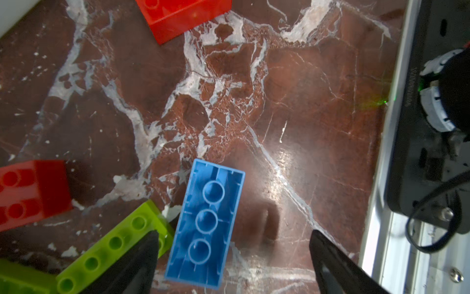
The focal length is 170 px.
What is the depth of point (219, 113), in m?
0.125
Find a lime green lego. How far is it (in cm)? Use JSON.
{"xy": [146, 219], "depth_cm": 10.3}
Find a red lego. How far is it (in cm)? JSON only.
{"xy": [172, 16], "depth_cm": 10.9}
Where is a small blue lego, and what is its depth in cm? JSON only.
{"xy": [199, 249], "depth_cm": 9.7}
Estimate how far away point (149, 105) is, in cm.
12.0
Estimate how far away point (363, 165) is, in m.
0.136
